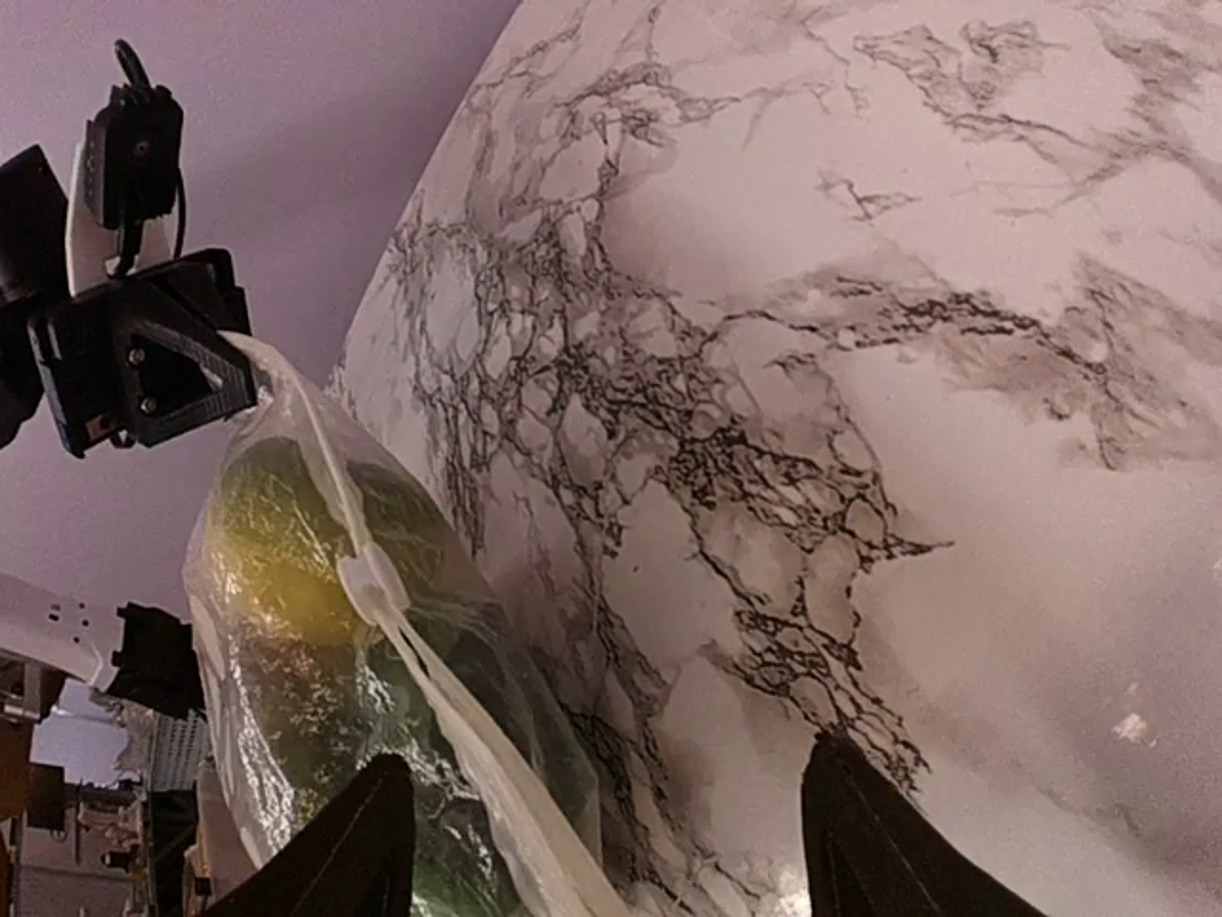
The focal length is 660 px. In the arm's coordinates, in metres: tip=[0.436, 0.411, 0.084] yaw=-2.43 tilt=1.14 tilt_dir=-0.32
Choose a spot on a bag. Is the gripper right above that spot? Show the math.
Bag: pixel (317, 610)
Where the gripper would land: (829, 759)
Error right in the picture: about -0.088 m
Error up in the picture: about 0.039 m
Picture right, in the arm's axes = (cos(yaw), sin(yaw)) = (cos(-2.43), sin(-2.43)) = (-0.757, -0.653)
Picture up, in the arm's axes = (-sin(yaw), cos(yaw)) = (0.653, -0.757)
Move = error right * picture right + error up * picture up = -0.088 * (-0.757, -0.653) + 0.039 * (0.653, -0.757) = (0.092, 0.028) m
Target = tip + move = (0.436, 0.411) + (0.092, 0.028) = (0.528, 0.439) m
Distance to move = sqrt(0.092^2 + 0.028^2) = 0.096 m
Lined up (within 0.02 m)? 0.096 >= 0.02, so no
